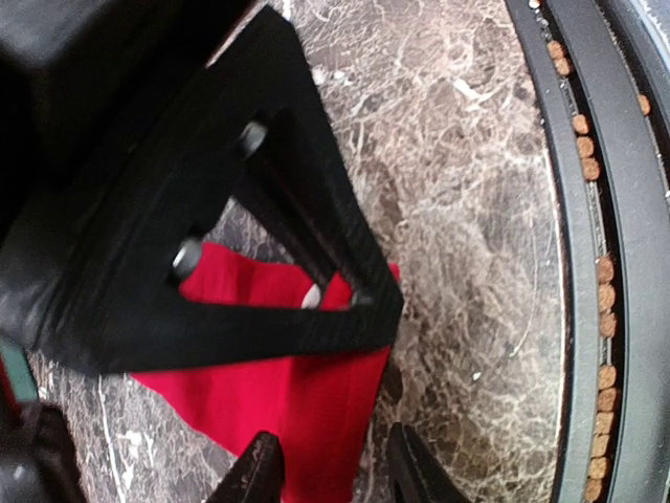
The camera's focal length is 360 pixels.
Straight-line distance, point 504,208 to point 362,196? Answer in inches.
about 2 inches

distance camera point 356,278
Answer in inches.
about 3 inches

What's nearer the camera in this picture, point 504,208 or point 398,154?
point 504,208

